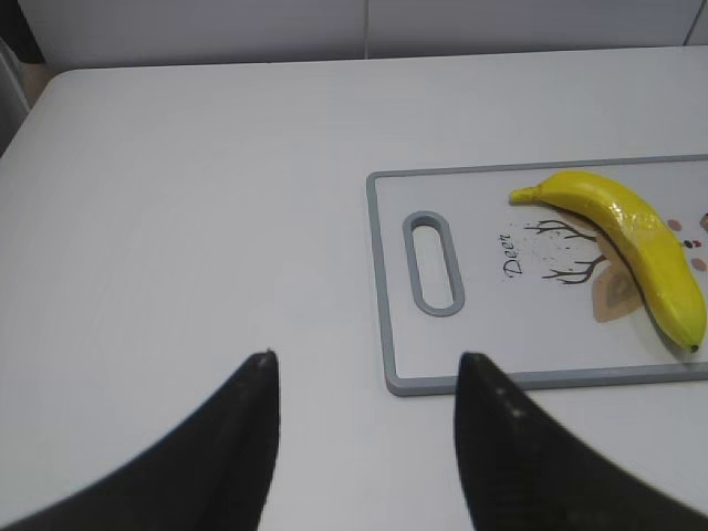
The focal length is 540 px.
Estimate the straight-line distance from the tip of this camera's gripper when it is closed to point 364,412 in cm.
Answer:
26.4

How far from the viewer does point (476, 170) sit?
0.526 metres

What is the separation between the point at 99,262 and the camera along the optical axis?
0.474 meters

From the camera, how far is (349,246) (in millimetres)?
473

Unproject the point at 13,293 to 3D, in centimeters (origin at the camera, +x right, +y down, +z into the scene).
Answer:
(-28.5, 3.6, 45.6)

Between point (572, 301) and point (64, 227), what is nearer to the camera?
point (572, 301)

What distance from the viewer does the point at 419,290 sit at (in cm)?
43.4

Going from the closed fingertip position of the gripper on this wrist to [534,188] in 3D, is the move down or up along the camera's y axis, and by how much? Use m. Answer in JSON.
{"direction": "up", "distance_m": 0.087}

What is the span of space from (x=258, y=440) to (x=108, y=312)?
380 millimetres

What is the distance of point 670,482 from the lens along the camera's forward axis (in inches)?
13.09

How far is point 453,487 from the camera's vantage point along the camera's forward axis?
1.105 ft

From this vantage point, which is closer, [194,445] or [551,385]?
[194,445]

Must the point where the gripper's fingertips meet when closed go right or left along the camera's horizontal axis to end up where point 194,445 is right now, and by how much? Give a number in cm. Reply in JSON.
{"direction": "left", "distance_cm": 2.7}

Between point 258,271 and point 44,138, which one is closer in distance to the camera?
point 258,271

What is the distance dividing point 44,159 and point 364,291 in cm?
38.4

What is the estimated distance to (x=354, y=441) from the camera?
1.177 feet

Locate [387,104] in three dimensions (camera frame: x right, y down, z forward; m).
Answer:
(0.035, -0.164, 0.613)

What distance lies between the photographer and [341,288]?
443 millimetres

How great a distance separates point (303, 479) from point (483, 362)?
267 mm

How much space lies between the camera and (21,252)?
48.7 centimetres

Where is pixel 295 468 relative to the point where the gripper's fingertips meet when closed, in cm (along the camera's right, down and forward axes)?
(-4.1, 10.7, 22.9)

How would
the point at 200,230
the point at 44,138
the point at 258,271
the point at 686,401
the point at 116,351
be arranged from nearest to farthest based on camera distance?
1. the point at 686,401
2. the point at 116,351
3. the point at 258,271
4. the point at 200,230
5. the point at 44,138

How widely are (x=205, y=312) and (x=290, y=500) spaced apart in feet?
0.537

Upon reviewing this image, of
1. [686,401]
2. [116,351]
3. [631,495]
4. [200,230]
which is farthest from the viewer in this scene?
[200,230]

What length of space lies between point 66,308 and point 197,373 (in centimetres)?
13.4

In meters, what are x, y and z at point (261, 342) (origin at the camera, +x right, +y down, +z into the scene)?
(-0.072, 0.070, 0.413)

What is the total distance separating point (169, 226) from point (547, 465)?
46.7 centimetres
